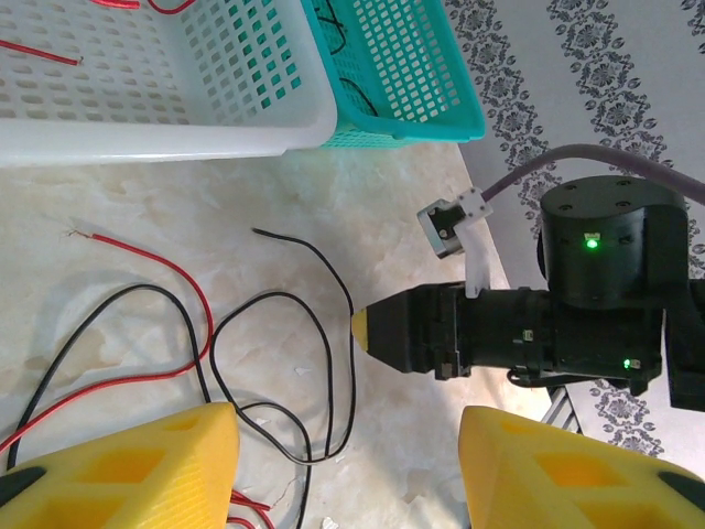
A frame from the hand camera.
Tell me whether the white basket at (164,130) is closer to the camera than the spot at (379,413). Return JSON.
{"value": true}
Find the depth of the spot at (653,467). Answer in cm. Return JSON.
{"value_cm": 6.5}
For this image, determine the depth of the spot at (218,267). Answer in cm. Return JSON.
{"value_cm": 31.8}
